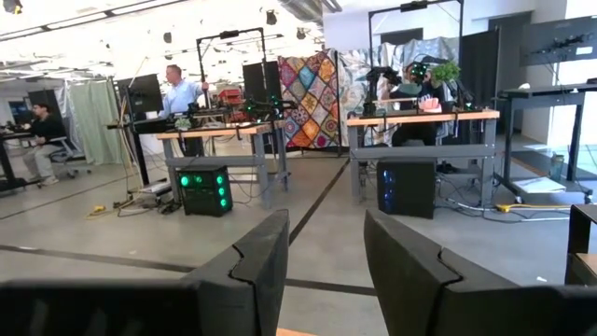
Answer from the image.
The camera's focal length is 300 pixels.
- viewer distance to the point at <387, 186>: 8.8 feet
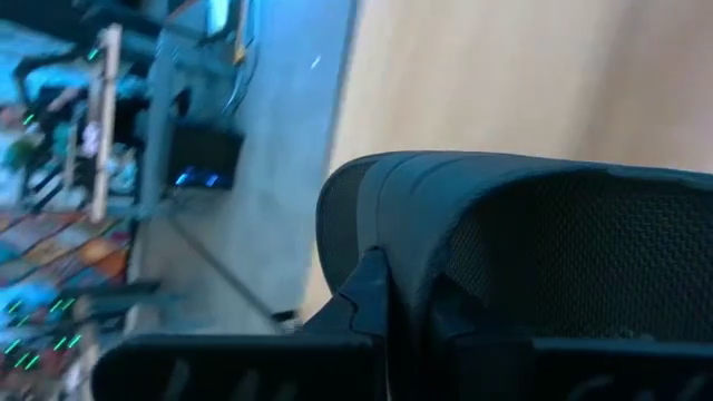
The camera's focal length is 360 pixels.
- viewer distance to the point at <23, 32>: 8.1 feet
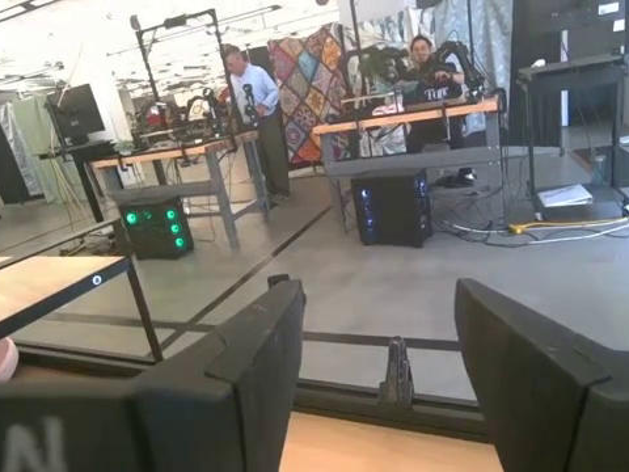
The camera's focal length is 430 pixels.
- viewer distance to the point at <401, 176>: 8.9 feet
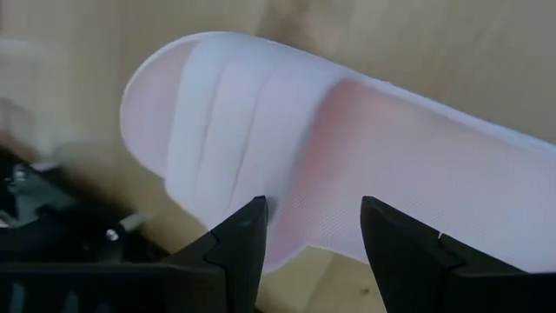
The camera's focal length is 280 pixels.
- viewer distance to the point at <157, 103>: 0.6 feet
